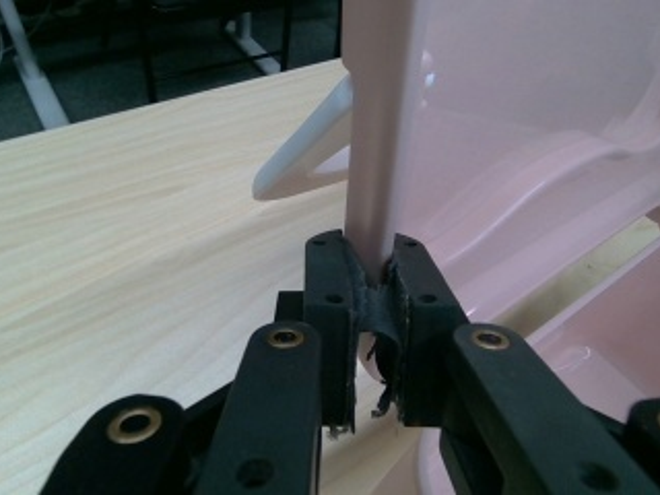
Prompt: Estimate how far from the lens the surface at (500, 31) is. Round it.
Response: 14 cm

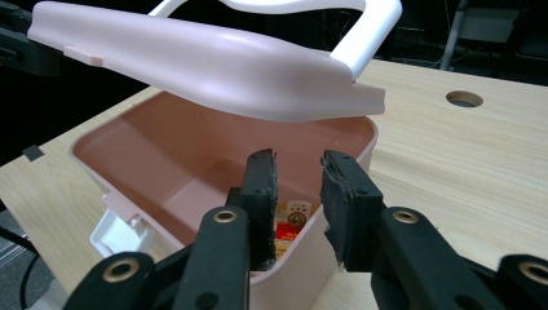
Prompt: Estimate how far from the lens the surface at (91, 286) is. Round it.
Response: 5 cm

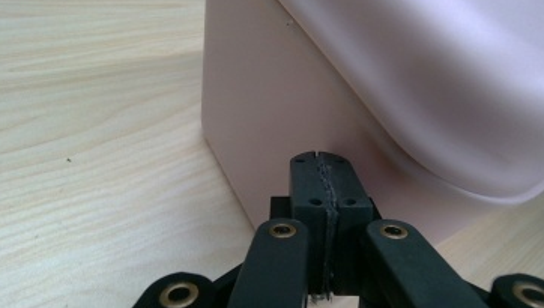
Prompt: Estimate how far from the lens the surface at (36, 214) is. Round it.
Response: 18 cm

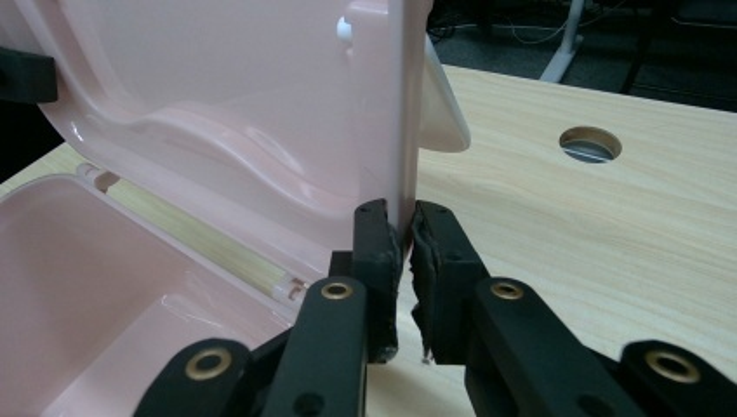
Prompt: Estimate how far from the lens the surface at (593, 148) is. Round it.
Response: 35 cm

